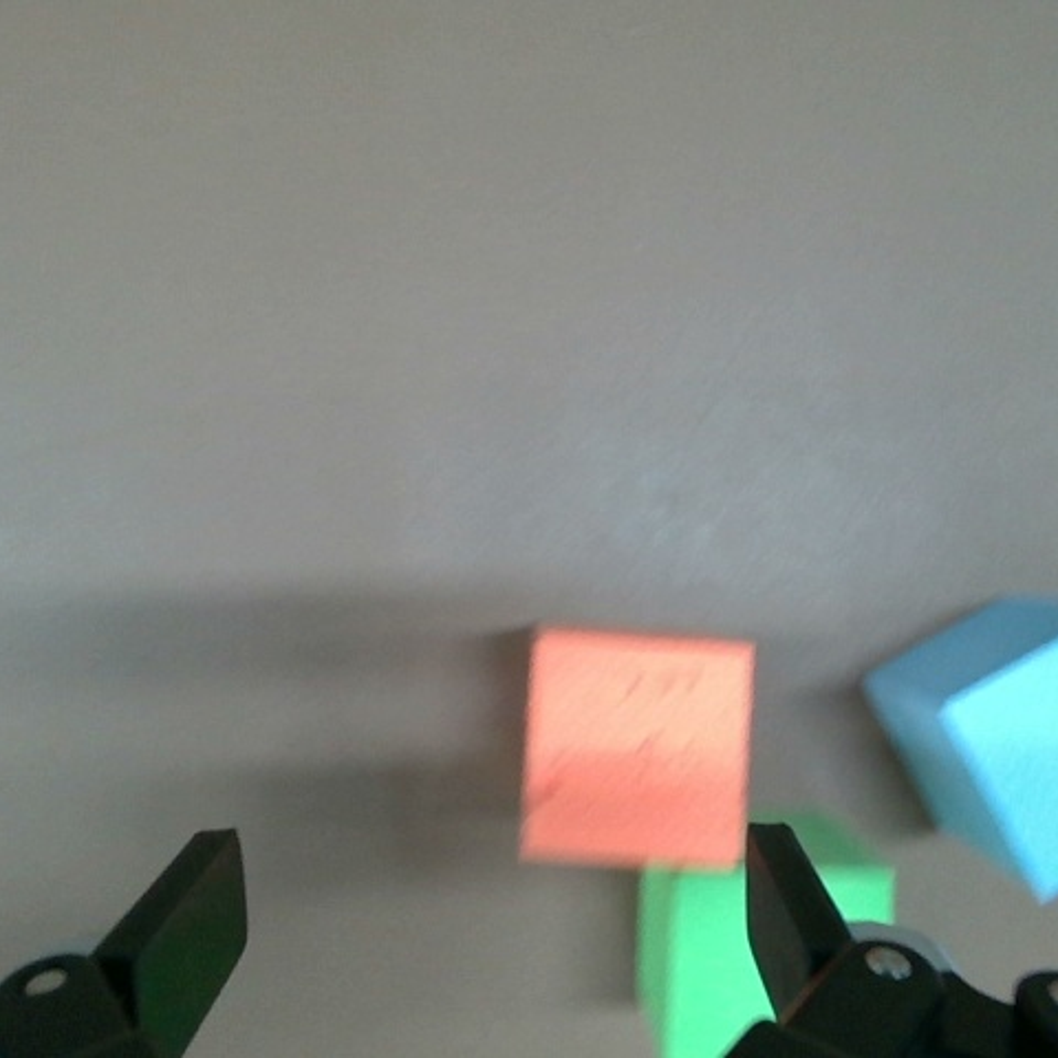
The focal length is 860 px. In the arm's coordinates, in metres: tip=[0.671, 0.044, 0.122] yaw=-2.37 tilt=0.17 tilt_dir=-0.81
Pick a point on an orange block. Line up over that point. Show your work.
Orange block: pixel (635, 748)
Spot straight below the gripper: (516, 729)
Gap right in the image ≈ 0.035 m
Gap up in the image ≈ 0.005 m (measured in the arm's xy plane; from this camera angle, the point appears below the landing spot)
Image right, in the arm's axes = (cos(yaw), sin(yaw)) = (cos(-2.37), sin(-2.37)) = (-0.717, -0.697)
Image up, in the arm's axes = (-sin(yaw), cos(yaw)) = (0.697, -0.717)
Move = gap right · image right + gap up · image up = 0.035 · (-0.717, -0.697) + 0.005 · (0.697, -0.717) = (-0.022, -0.028) m
New position = tip + move = (0.671, 0.044) + (-0.022, -0.028) = (0.649, 0.016) m
Distance to move = √((-0.022)² + (-0.028)²) = 0.036 m
Already lined up (within 0.02 m)? 0.036 ≥ 0.02, so no
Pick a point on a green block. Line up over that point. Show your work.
Green block: pixel (708, 957)
Spot straight below the gripper: (516, 729)
Gap right in the image ≈ 0.054 m
Gap up in the image ≈ -0.052 m
Image right, in the arm's axes = (cos(yaw), sin(yaw)) = (cos(-2.37), sin(-2.37)) = (-0.717, -0.697)
Image up, in the arm's axes = (-sin(yaw), cos(yaw)) = (0.697, -0.717)
Move = gap right · image right + gap up · image up = 0.054 · (-0.717, -0.697) + (-0.052) · (0.697, -0.717) = (-0.075, 0.000) m
New position = tip + move = (0.671, 0.044) + (-0.075, 0.000) = (0.596, 0.044) m
Distance to move = √((-0.075)² + 0.000²) = 0.075 m
Already lined up (within 0.02 m)? 0.075 ≥ 0.02, so no
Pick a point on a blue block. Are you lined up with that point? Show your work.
Blue block: pixel (1052, 748)
Spot straight below the gripper: (516, 729)
Gap right in the image ≈ 0.150 m
Gap up in the image ≈ 0.002 m
Image right, in the arm's axes = (cos(yaw), sin(yaw)) = (cos(-2.37), sin(-2.37)) = (-0.717, -0.697)
Image up, in the arm's axes = (-sin(yaw), cos(yaw)) = (0.697, -0.717)
Move = gap right · image right + gap up · image up = 0.150 · (-0.717, -0.697) + 0.002 · (0.697, -0.717) = (-0.106, -0.106) m
New position = tip + move = (0.671, 0.044) + (-0.106, -0.106) = (0.565, -0.062) m
Distance to move = √((-0.106)² + (-0.106)²) = 0.150 m
Lined up (within 0.02 m)? 0.150 ≥ 0.02, so no
